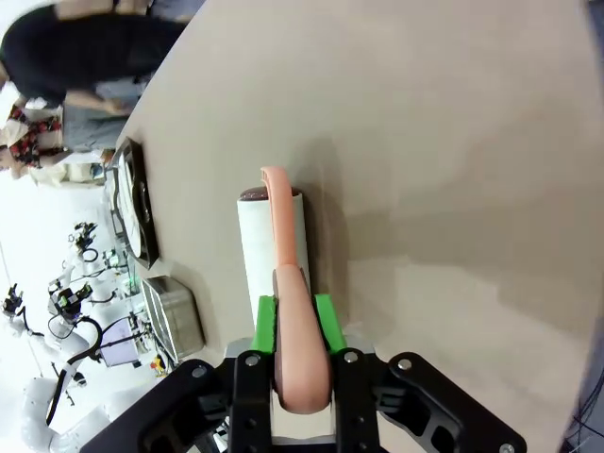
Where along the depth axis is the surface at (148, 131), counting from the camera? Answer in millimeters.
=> Estimated at 580 mm.
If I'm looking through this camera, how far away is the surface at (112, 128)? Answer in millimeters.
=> I'd estimate 1909 mm.
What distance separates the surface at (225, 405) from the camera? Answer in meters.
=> Close to 0.100 m.
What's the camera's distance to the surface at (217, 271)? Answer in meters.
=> Roughly 0.415 m.
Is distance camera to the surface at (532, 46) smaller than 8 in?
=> Yes
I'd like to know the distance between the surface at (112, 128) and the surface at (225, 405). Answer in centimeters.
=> Estimated: 229.8 cm.
